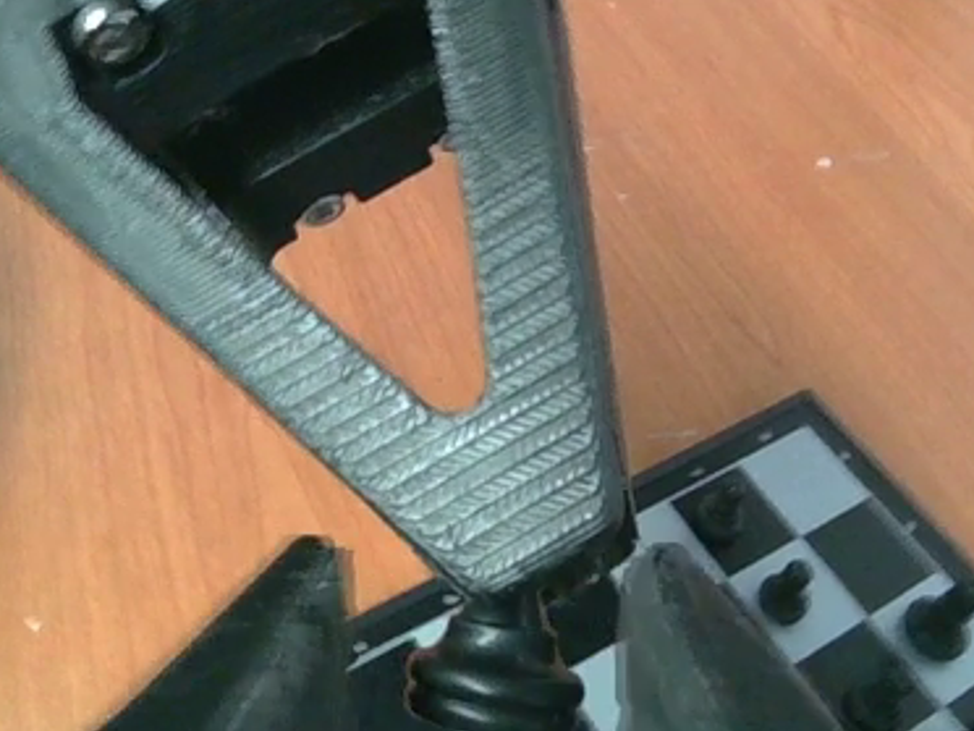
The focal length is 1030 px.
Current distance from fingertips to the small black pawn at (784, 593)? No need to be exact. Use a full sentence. Distance from the claw tips to the small black pawn at (784, 593) is estimated at 0.25 meters.
